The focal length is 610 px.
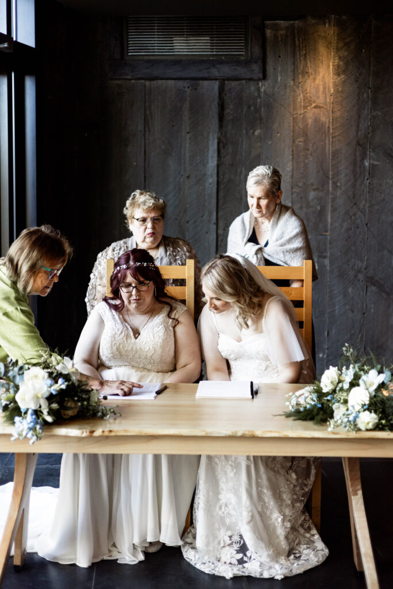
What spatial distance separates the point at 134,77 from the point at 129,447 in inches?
140

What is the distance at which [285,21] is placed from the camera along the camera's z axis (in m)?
4.65

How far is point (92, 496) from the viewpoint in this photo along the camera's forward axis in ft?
7.84

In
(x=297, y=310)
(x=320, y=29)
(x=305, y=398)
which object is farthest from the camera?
(x=320, y=29)

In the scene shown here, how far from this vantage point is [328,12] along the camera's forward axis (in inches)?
179

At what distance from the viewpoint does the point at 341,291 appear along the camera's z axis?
4.83 metres

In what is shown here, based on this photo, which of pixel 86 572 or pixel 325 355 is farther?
pixel 325 355

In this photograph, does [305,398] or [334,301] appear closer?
[305,398]

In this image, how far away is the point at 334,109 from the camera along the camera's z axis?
4738mm

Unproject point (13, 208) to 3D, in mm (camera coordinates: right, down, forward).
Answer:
(-1224, -575, 4062)

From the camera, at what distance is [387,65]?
467cm

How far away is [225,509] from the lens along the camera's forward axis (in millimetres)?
2379

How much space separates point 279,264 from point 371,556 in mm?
1775

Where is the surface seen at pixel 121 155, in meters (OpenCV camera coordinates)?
(-0.59, -1.10, 4.78)

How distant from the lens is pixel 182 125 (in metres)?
4.77

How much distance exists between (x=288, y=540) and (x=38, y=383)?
1218mm

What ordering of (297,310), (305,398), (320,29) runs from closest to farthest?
1. (305,398)
2. (297,310)
3. (320,29)

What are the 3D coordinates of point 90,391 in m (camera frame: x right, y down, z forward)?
(-0.35, 0.32, 1.98)

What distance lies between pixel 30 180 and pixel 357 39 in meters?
2.69

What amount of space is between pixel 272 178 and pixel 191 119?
5.29 ft

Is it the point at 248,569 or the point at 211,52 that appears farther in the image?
the point at 211,52

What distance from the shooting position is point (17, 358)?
2.15 meters

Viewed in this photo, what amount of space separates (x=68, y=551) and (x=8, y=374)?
2.99 feet
